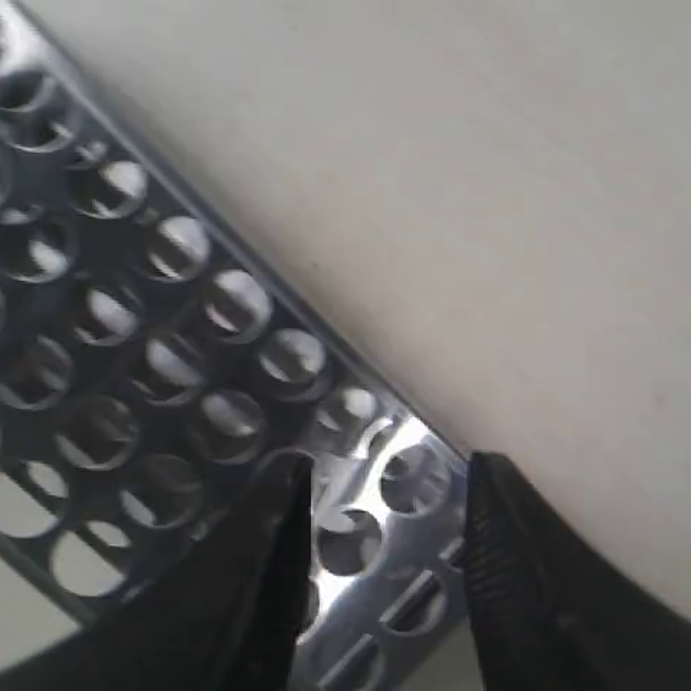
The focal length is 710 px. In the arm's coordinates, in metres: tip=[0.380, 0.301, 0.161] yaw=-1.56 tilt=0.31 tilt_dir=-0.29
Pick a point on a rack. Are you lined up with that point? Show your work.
Rack: pixel (154, 318)
Where the gripper would land: (358, 399)
Offset right in the image ≈ -0.059 m
Offset up in the image ≈ 0.024 m
Image right, in the arm's axes = (cos(yaw), sin(yaw)) = (cos(-1.56), sin(-1.56)) = (0.011, -1.000)
Image up, in the arm's axes = (-sin(yaw), cos(yaw)) = (1.000, 0.011)
Move = offset right × image right + offset up × image up = -0.059 × (0.011, -1.000) + 0.024 × (1.000, 0.011) = (0.023, 0.059) m
Goal = tip + move = (0.380, 0.301) + (0.023, 0.059) = (0.403, 0.360) m
Length of the move = √(0.023² + 0.059²) = 0.063 m
Lined up (within 0.02 m)? 0.063 ≥ 0.02, so no
